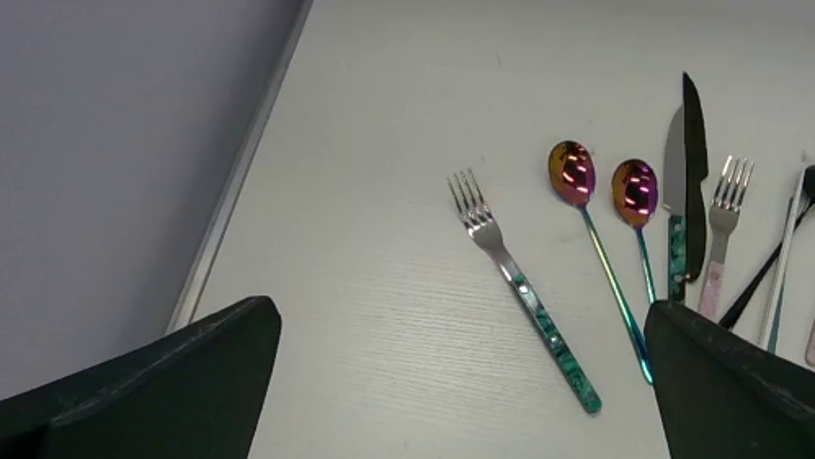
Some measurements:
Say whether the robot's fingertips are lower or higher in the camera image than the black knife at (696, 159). In the camera image, the robot's fingertips appear lower than the black knife at (696, 159).
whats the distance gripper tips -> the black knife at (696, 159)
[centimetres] About 44.7 centimetres from the black knife at (696, 159).
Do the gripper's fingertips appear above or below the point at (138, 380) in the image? In the image, the gripper's fingertips are above the point at (138, 380).
